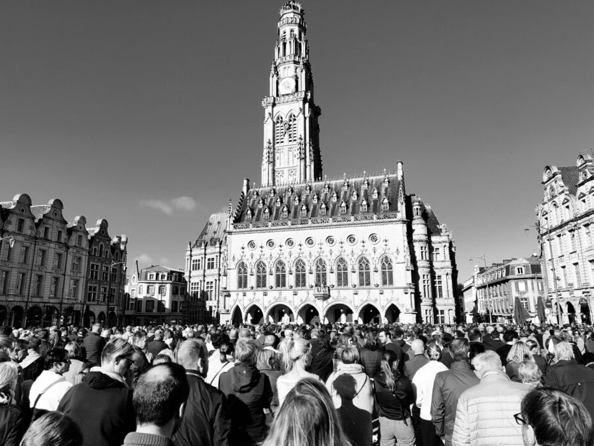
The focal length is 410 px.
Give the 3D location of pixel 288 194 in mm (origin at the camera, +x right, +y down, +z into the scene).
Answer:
(-1090, -3691, 52417)

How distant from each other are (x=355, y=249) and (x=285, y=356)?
132 feet

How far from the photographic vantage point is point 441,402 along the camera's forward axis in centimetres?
577

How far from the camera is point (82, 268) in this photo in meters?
44.8

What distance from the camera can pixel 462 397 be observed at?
4.50 meters

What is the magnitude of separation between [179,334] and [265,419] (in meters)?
9.23

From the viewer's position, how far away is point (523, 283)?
6584 cm

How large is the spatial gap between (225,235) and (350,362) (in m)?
52.5

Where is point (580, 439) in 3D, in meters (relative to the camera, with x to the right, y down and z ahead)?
(1.84, 1.40, 2.72)

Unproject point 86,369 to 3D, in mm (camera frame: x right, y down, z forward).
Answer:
(-3383, 2350, 6532)

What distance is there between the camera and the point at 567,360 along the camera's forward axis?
6016 mm

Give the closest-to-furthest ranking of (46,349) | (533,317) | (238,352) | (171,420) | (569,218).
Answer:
(171,420) → (238,352) → (46,349) → (569,218) → (533,317)

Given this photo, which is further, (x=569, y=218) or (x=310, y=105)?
(x=310, y=105)

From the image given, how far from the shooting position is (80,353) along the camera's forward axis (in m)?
7.03

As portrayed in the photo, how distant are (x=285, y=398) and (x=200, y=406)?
2128mm

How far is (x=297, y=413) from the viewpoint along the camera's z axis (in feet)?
7.54

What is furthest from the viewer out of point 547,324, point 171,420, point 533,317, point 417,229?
point 533,317

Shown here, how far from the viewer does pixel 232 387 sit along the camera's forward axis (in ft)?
16.9

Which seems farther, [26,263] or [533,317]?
[533,317]

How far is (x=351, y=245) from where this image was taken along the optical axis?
149 ft

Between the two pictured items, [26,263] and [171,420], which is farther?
[26,263]

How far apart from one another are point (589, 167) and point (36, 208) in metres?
51.7

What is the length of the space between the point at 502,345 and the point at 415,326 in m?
16.3
